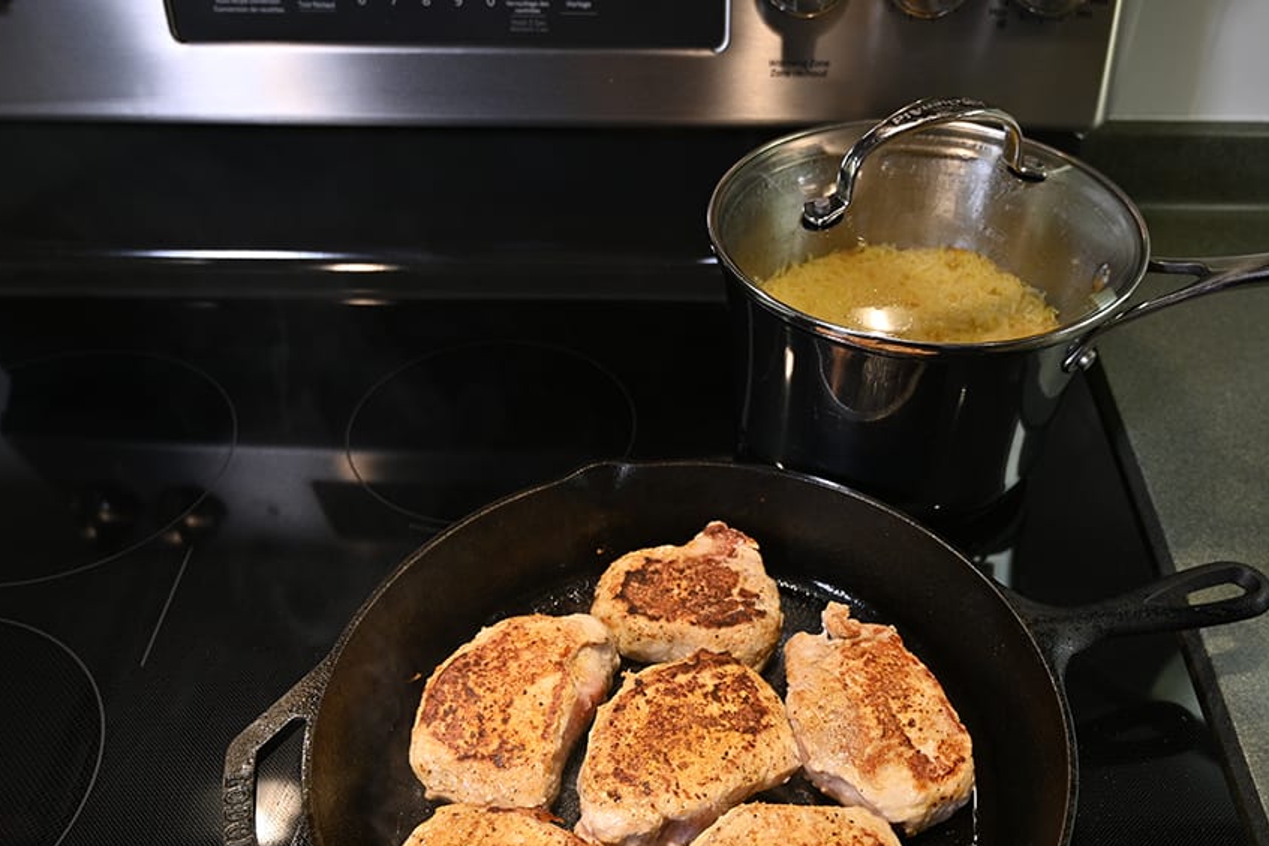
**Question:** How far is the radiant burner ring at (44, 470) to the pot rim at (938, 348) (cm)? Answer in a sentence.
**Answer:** I'd say 46.6cm.

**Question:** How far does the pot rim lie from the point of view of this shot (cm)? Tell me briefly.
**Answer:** 58.5cm, roughly.

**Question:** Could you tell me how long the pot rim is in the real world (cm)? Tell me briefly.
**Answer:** Roughly 18.7cm at its longest.

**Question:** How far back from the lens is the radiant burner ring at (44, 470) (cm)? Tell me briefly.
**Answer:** About 73.4cm from the camera.

